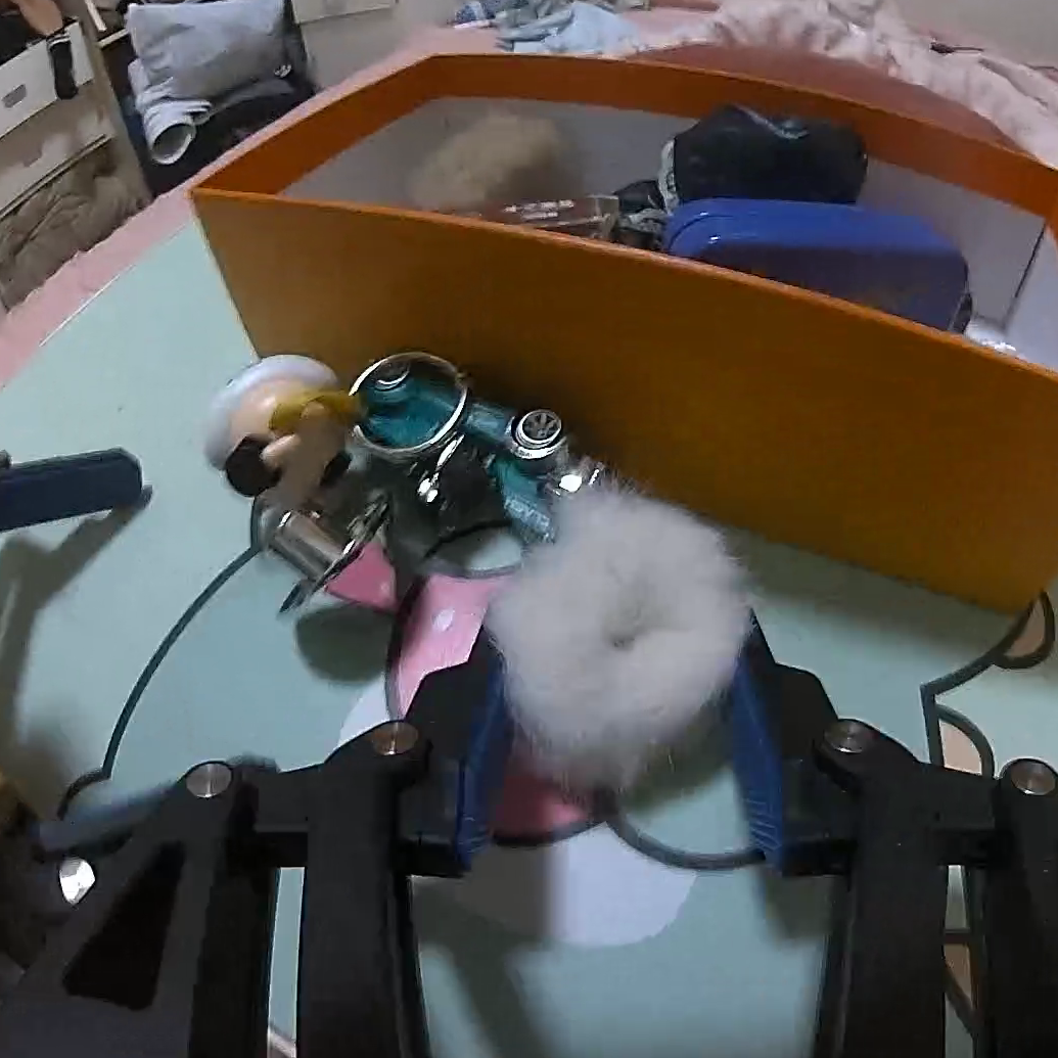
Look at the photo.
1. Quick check: width of the white fur ball seen at column 621, row 625?
3.9 cm
2. Find the depth of the orange box seen at column 951, row 463.
10.3 cm
3. Measure how far the white fur ball seen at column 621, row 625 and the orange box seen at column 951, row 463 are from each other.
6.6 cm
4. Along the viewing direction, how far away is the white fur ball seen at column 621, row 625?
10.4 cm
